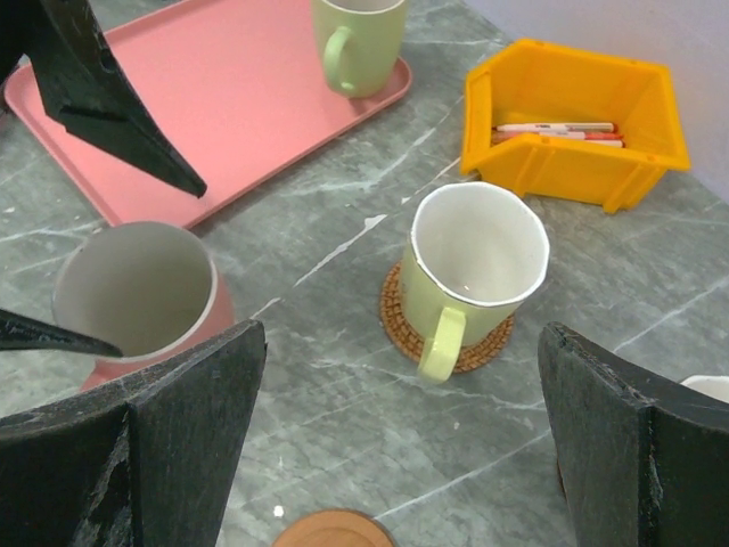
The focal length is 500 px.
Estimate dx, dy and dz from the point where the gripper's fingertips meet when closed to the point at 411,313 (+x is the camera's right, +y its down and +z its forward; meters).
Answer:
(0.020, 0.009, 0.176)

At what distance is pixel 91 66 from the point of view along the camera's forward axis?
205 millimetres

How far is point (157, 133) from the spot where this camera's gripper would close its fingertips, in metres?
0.162

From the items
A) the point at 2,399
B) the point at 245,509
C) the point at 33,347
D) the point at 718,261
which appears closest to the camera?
the point at 33,347

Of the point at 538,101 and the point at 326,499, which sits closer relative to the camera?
the point at 326,499

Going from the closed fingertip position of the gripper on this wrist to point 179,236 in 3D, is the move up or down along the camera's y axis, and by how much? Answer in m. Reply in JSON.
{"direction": "up", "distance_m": 0.039}

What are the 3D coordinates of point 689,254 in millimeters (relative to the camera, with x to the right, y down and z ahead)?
(299, -17, 423)

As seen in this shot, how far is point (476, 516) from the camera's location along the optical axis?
1.063 feet

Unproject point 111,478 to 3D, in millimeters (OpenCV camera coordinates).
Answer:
(-39, 32, 81)

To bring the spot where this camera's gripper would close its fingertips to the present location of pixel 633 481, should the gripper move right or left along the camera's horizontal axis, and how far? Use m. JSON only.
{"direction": "right", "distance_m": 0.034}

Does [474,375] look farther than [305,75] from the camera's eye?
No

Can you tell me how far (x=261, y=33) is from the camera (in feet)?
1.669

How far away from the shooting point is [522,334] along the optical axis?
1.255ft

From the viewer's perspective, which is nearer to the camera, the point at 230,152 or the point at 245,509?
the point at 245,509

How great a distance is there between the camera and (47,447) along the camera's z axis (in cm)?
6.8

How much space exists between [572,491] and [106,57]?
232mm

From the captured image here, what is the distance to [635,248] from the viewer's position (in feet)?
1.386

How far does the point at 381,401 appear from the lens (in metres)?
0.356

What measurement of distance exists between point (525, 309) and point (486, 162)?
12.5cm

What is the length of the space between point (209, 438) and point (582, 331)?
34.4 cm

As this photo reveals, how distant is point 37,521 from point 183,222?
364mm

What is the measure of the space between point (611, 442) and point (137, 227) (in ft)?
0.904

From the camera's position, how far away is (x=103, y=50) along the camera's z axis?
0.690ft

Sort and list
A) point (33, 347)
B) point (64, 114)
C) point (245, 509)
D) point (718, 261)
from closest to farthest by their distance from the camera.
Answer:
point (33, 347) < point (64, 114) < point (245, 509) < point (718, 261)

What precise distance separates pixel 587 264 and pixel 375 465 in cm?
24.4

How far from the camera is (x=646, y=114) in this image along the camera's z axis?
42.8cm

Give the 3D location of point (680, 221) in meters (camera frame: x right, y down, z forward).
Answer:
(0.301, -0.050, 0.439)
